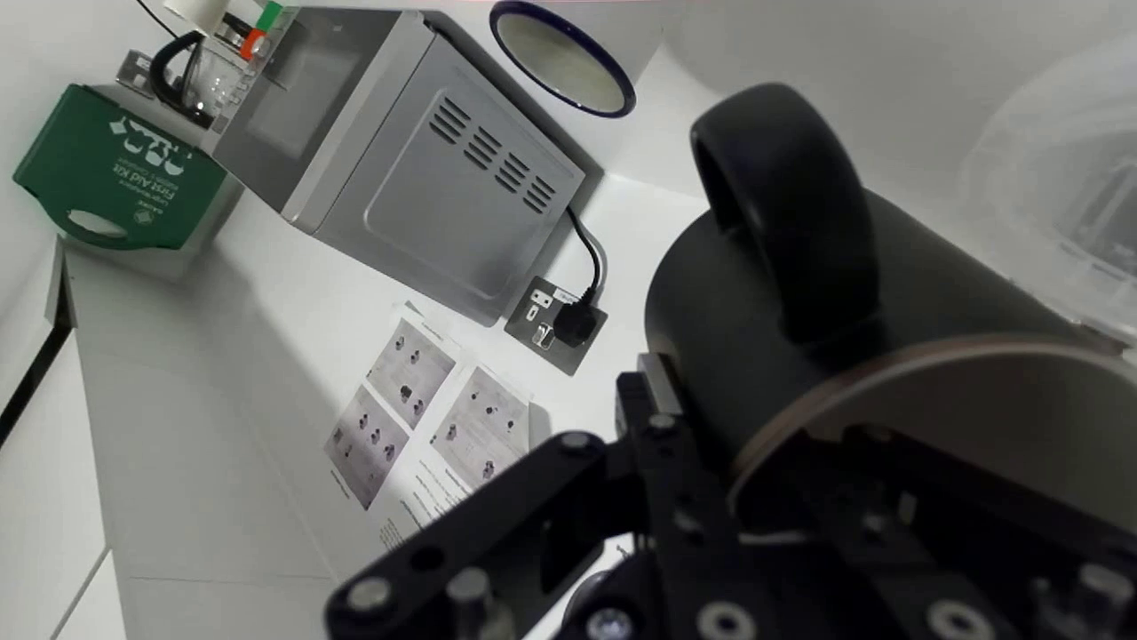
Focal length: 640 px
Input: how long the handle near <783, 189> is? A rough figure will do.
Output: 51mm.
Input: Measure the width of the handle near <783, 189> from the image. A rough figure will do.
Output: 22mm.
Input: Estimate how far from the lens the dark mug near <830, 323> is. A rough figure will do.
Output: 124mm.
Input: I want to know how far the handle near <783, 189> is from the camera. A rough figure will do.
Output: 117mm.
